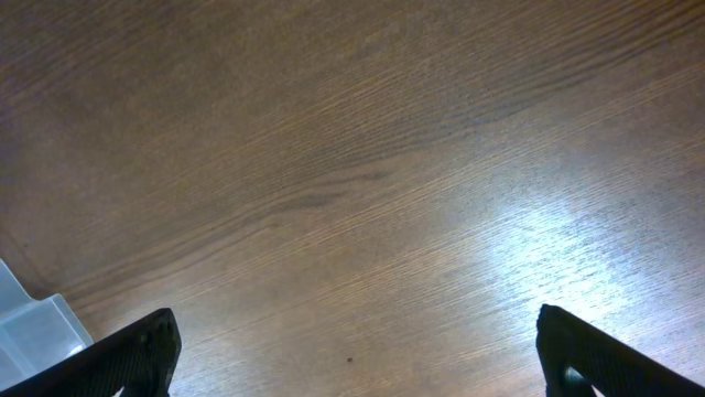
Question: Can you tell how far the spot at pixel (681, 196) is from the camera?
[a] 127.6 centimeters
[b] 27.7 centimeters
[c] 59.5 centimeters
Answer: b

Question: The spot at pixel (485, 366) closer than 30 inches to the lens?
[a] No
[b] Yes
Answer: b

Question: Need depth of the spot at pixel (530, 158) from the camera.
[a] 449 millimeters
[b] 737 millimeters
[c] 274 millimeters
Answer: c

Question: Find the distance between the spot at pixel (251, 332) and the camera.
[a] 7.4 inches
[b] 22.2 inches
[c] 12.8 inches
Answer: c

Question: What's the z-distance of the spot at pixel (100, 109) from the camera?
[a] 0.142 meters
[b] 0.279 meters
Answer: b

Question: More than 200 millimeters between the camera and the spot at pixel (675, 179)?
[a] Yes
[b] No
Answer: a

